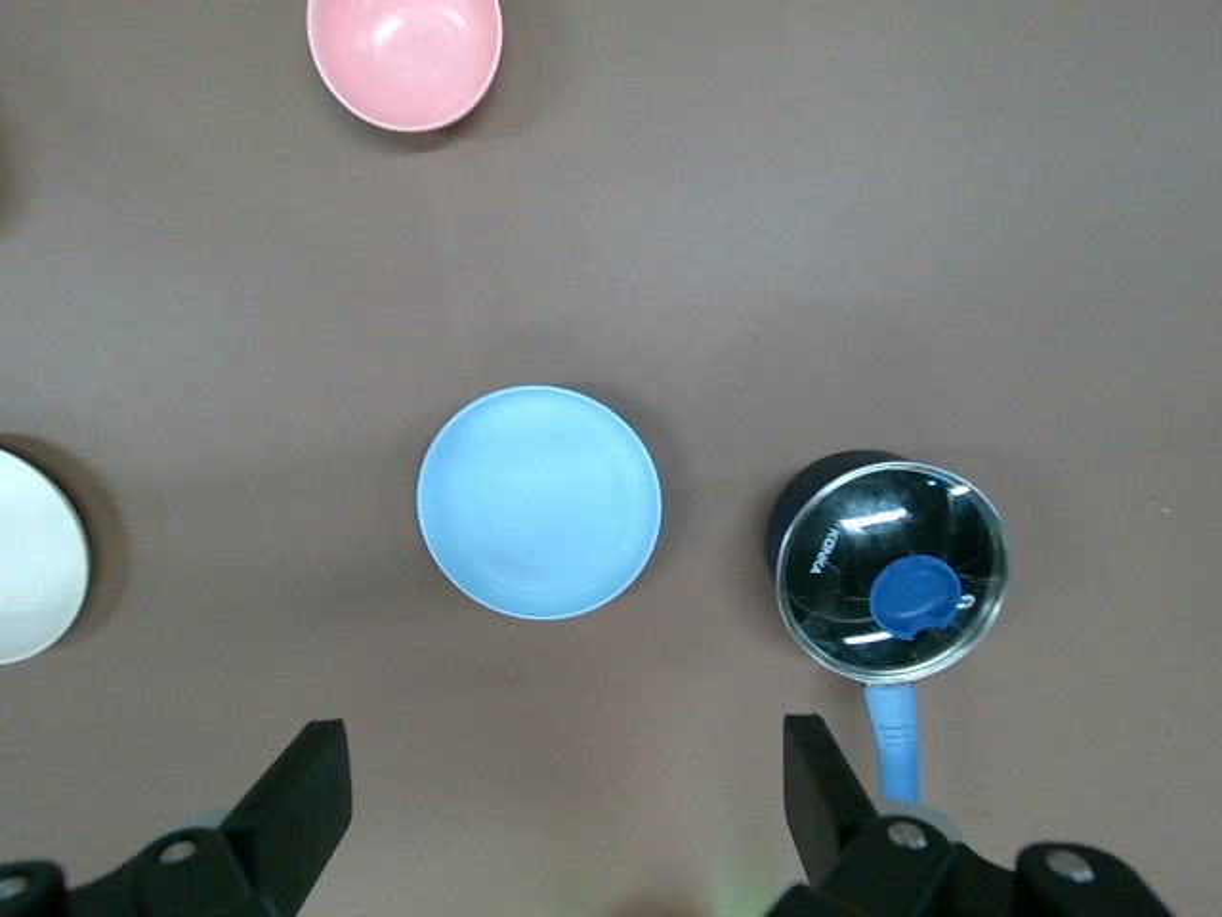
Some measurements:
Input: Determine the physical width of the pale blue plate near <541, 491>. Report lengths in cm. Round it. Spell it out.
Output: Twenty centimetres
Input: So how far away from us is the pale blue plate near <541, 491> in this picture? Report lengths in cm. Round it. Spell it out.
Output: Sixty-two centimetres
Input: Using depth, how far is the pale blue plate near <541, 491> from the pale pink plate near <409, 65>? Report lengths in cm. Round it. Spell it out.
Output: Thirty-four centimetres
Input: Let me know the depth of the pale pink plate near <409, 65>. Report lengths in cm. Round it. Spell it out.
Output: Fifty-five centimetres
